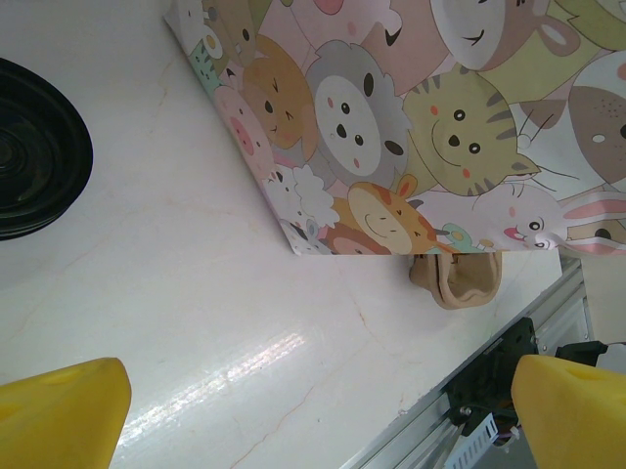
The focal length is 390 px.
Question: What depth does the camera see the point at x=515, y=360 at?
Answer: Roughly 473 mm

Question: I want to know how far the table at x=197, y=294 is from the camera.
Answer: Roughly 280 mm

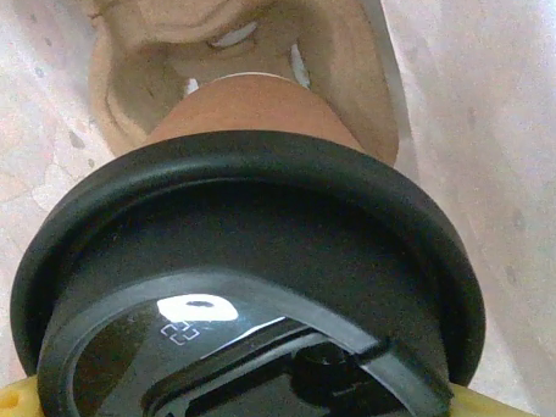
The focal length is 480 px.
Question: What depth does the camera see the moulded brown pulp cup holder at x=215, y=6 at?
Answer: Roughly 188 mm

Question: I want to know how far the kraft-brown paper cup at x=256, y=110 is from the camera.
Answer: Roughly 114 mm

